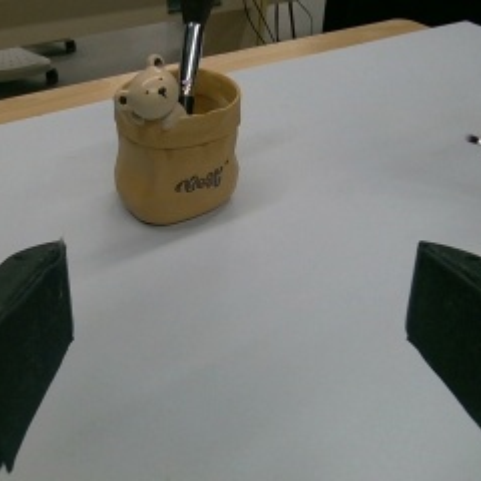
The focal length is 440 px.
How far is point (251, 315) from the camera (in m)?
0.241
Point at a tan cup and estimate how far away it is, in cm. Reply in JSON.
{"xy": [177, 165], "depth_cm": 26.3}
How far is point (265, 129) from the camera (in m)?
0.390
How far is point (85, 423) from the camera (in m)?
0.198
